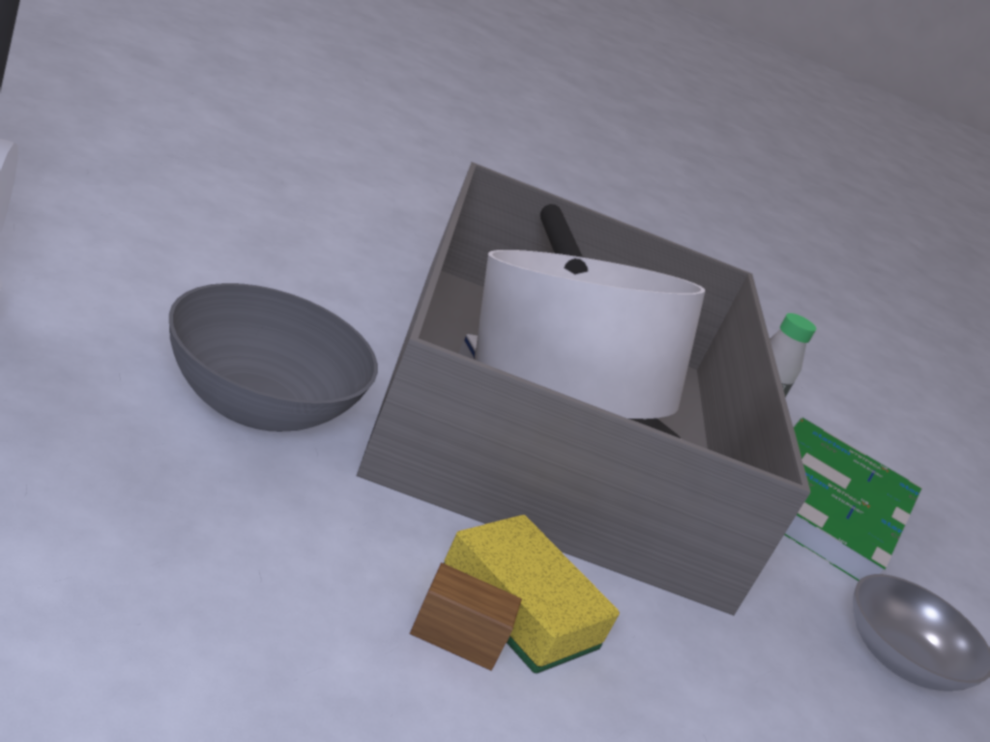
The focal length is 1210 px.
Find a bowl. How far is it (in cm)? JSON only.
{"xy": [919, 634], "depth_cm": 96.1}
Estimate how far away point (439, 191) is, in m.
1.415
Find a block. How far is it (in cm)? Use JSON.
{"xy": [466, 616], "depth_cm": 73.5}
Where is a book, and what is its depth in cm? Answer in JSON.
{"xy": [849, 504], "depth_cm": 107.0}
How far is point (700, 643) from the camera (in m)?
0.854
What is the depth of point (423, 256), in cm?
124.2
